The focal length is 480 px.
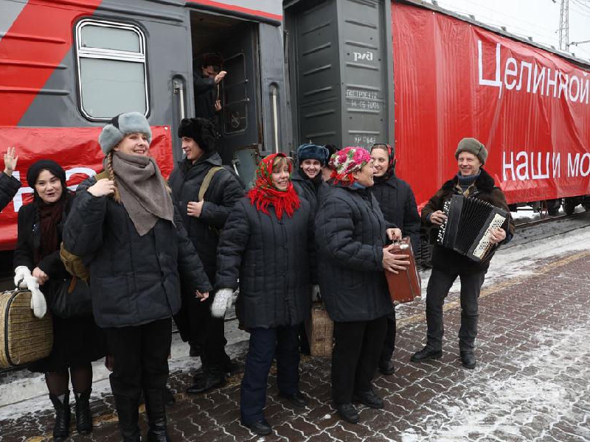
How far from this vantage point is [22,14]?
3.35 m

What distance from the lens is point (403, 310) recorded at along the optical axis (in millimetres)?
5060

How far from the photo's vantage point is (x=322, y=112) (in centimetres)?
539

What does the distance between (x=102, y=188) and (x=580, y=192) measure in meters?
10.2

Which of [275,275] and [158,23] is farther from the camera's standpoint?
[158,23]

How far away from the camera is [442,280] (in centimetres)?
372

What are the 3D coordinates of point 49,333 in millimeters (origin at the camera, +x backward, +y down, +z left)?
(-2649, 629, 1376)

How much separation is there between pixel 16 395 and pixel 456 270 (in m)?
3.25

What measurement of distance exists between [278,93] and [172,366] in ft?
8.89

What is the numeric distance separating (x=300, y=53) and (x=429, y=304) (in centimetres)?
330

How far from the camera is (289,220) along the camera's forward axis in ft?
9.41

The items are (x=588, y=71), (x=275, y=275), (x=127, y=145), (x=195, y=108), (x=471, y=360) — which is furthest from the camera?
(x=588, y=71)

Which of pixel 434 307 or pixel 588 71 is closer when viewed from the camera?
pixel 434 307

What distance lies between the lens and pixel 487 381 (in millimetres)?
3425

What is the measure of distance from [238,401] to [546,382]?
83.8 inches

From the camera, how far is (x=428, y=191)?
6.44 metres

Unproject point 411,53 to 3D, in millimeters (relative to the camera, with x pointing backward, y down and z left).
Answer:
(-6054, -2097, -1449)

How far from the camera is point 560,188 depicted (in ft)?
30.2

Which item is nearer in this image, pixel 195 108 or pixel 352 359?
pixel 352 359

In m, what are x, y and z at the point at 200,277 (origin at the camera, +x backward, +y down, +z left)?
(-2.72, 0.32, 0.54)

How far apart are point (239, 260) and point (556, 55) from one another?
8865 mm

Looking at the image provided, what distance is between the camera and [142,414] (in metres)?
3.04

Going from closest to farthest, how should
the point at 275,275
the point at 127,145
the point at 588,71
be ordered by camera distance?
the point at 127,145 → the point at 275,275 → the point at 588,71
